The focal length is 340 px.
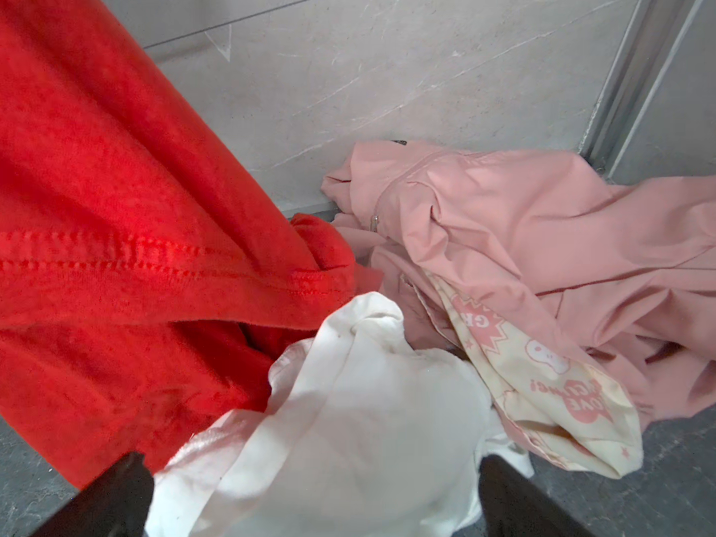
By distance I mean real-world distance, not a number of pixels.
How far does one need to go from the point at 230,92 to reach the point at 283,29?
0.295 feet

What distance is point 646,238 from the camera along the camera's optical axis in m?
0.308

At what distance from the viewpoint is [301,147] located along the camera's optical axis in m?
0.440

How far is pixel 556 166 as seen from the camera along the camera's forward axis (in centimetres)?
34.6

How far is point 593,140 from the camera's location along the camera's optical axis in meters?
0.476

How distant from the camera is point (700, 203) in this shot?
339 mm

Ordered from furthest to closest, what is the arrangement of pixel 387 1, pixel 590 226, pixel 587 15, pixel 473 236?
pixel 587 15 → pixel 387 1 → pixel 590 226 → pixel 473 236

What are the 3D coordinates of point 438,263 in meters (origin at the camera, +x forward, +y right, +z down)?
(0.266, 0.059, -0.003)

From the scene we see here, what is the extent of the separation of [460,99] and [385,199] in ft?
0.650

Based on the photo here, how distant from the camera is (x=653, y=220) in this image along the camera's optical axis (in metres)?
0.325

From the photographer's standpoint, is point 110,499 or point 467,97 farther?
point 467,97

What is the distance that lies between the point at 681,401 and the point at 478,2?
1.197ft

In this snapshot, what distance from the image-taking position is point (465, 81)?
403 mm

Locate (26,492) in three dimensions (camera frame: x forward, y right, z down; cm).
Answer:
(28.5, -32.5, 20.6)

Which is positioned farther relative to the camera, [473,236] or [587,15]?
[587,15]

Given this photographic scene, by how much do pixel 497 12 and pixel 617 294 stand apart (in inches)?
10.86

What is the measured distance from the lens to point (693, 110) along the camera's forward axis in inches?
16.01

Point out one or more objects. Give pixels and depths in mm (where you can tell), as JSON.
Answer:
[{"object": "white garment", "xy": [347, 417]}, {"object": "red cloth", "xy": [35, 210]}, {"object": "pale pink garment", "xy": [580, 245], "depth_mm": 292}]
